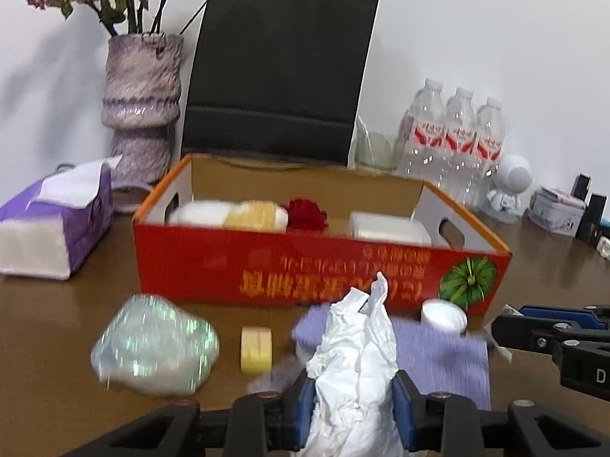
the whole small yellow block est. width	2 centimetres.
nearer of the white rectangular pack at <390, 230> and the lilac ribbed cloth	The lilac ribbed cloth.
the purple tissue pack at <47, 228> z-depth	25 centimetres.
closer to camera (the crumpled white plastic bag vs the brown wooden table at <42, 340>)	The crumpled white plastic bag.
